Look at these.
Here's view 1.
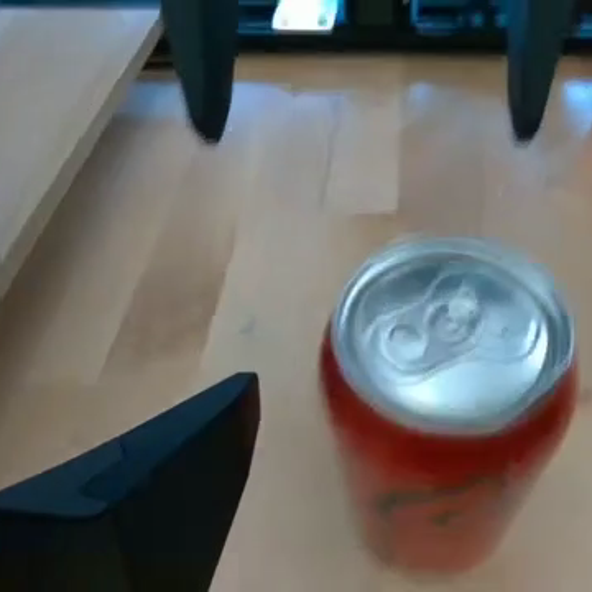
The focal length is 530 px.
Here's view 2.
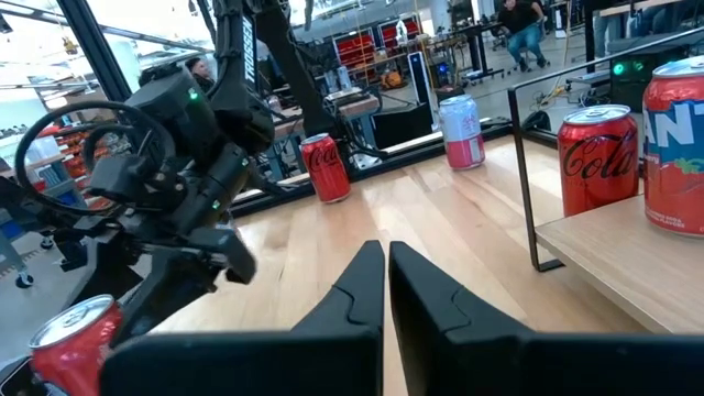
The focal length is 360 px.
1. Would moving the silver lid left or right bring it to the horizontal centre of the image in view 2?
right
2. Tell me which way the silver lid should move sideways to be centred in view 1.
left
